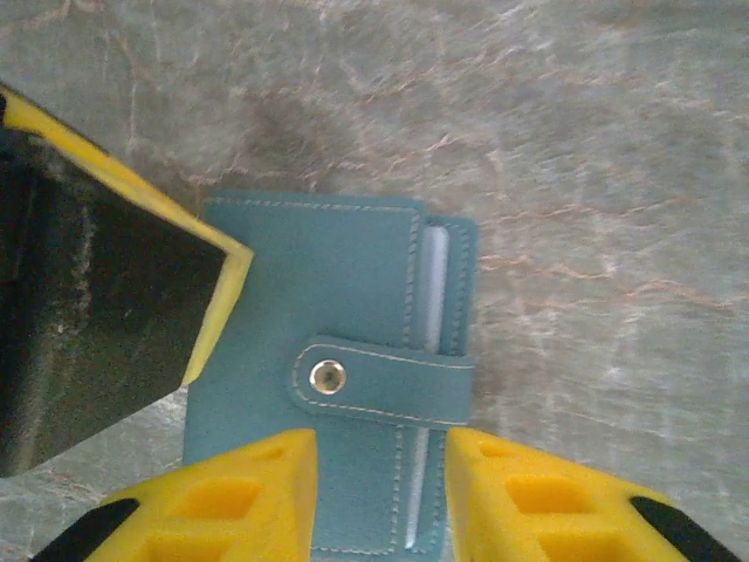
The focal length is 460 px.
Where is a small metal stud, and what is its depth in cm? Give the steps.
Pixel: (329, 374)
Edge pixels: (315, 389), (340, 364)
Apparent size = √((340 - 315)² + (389 - 364)²) = 35 px
Actual size ≈ 1.0 cm
Depth = focal length × actual size / apparent size = 460 × 1.0 / 35 = 13.1 cm
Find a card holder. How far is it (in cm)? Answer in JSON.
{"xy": [334, 348], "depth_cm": 13.2}
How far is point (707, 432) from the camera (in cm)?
13.6
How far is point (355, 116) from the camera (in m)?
0.146
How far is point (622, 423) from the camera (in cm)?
13.9
